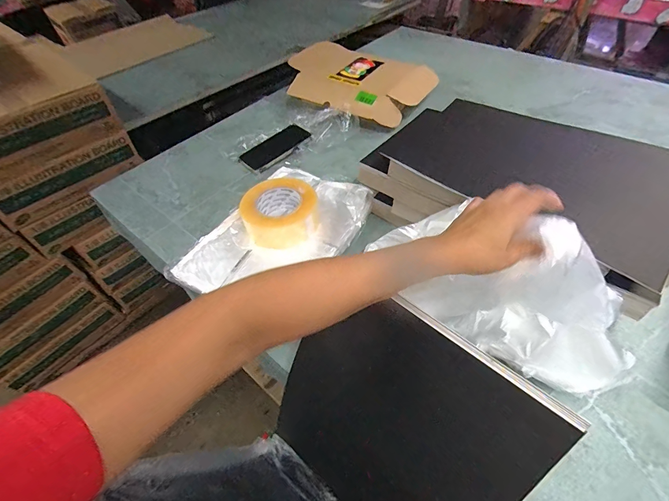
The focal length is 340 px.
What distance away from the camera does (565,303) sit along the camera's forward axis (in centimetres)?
36.6

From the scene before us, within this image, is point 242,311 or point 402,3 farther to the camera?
point 402,3

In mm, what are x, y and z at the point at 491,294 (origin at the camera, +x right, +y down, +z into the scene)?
(183, 51, 394)

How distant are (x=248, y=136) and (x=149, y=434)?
73.3 cm

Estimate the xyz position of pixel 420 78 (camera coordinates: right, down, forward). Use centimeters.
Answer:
(21.0, -42.3, 83.2)

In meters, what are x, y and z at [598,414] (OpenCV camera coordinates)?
(0.320, 0.199, 0.411)

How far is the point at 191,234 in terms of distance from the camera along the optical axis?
26.55 inches

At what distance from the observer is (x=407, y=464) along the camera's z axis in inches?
15.68

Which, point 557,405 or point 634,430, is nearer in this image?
point 557,405

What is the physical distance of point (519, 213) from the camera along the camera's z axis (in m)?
0.32

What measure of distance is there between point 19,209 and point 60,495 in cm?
123.9

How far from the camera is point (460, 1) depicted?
206.7cm

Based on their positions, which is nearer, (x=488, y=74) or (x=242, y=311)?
(x=242, y=311)

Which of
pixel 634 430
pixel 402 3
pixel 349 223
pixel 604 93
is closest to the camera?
pixel 634 430

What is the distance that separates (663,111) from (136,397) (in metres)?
1.24

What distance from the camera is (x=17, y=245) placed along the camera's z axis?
1117 millimetres

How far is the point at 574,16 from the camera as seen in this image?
1.63m

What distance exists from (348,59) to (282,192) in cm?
53.3

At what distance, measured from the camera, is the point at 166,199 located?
724 millimetres

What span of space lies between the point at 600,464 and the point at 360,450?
0.879ft

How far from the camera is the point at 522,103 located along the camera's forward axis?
891 mm

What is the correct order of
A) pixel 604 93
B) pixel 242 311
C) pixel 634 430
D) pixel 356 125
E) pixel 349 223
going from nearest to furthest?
pixel 242 311
pixel 634 430
pixel 349 223
pixel 356 125
pixel 604 93

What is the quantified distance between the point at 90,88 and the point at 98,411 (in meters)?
1.21
